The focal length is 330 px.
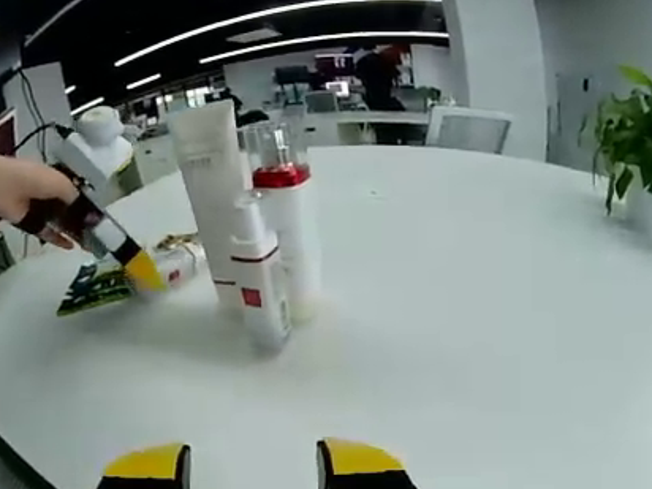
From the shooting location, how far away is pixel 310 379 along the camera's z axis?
226mm

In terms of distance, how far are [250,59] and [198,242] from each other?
5924mm

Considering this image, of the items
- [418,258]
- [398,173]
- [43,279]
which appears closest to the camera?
[418,258]

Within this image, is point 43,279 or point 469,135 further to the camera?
point 469,135

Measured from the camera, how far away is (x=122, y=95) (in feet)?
15.12

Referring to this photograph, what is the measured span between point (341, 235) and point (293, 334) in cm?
20.7

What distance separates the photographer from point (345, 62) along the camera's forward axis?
4.82 m

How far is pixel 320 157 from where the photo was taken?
1.01 meters

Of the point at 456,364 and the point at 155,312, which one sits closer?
the point at 456,364

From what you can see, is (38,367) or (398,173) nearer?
(38,367)

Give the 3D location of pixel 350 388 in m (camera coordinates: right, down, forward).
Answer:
(0.020, 0.098, 0.216)

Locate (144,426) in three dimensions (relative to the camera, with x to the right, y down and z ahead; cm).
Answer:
(-12.2, 12.5, 18.1)

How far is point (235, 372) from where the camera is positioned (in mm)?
232

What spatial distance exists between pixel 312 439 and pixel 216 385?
0.09 metres

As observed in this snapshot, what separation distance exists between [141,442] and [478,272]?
35.8 cm

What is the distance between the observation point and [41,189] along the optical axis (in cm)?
22.7

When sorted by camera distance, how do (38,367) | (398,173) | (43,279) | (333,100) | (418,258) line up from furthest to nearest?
(333,100) > (398,173) > (43,279) > (418,258) > (38,367)

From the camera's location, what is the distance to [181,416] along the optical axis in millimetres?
192

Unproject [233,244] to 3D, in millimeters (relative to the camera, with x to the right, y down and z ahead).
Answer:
(-61, -1, 218)

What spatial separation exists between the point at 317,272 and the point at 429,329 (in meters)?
0.11

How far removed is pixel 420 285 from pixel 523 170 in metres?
0.76

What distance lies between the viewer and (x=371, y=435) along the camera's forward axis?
0.591 ft

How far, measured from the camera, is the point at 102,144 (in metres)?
0.27
